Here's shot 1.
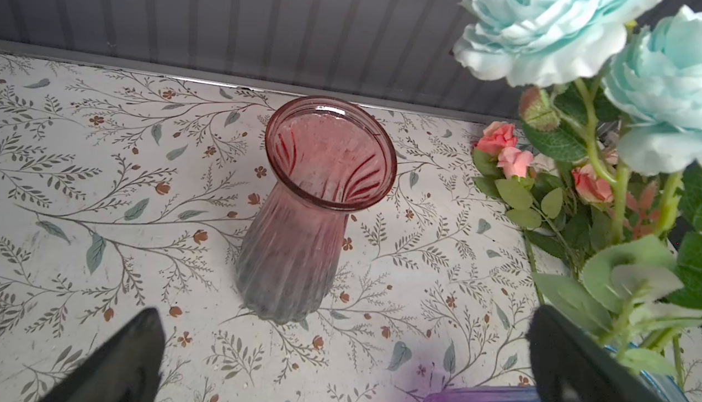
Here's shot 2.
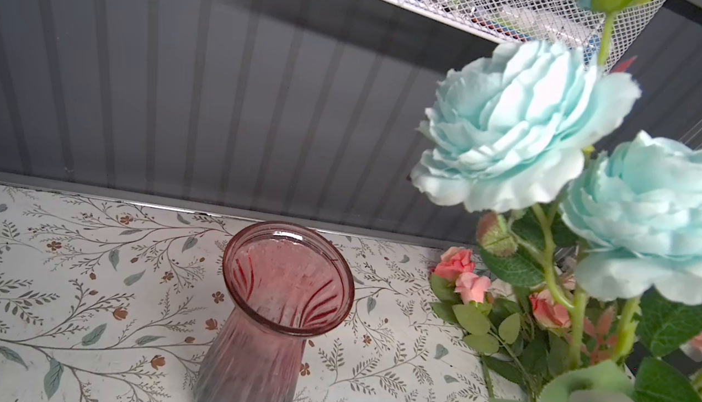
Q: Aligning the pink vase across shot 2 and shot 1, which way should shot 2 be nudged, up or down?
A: up
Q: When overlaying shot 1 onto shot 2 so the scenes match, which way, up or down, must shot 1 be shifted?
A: down
